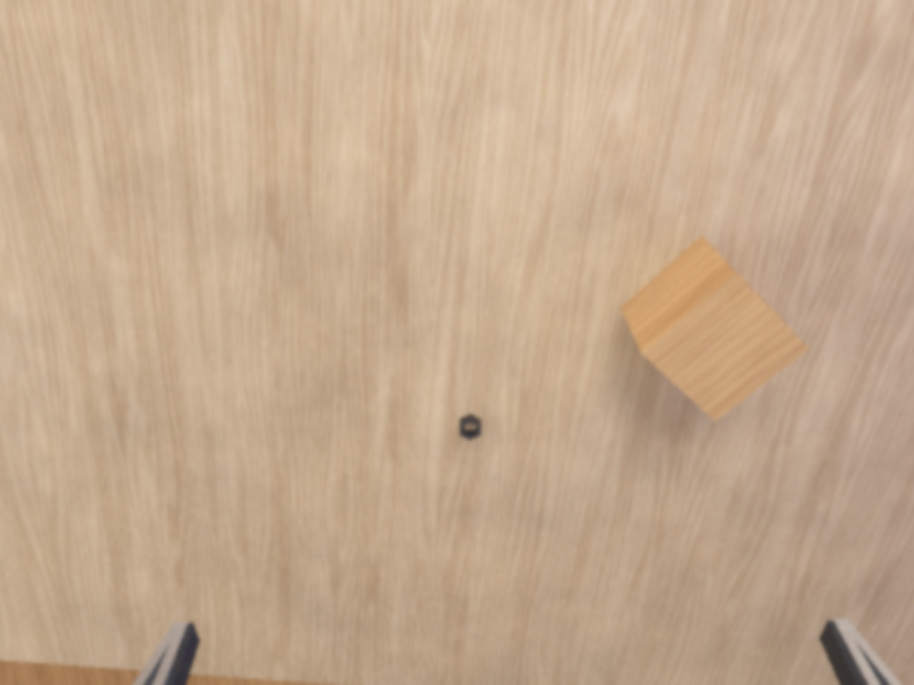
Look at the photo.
Measured along the approach axis, the fingertips are short of the cube at (710,329) by 0.21 m.
Horizontally, the cube at (710,329) is offset from the gripper to the right.
The picture puts the nut at (470,432) at a depth of 0.44 m.
Pixel (831,53) lies to the gripper's right.
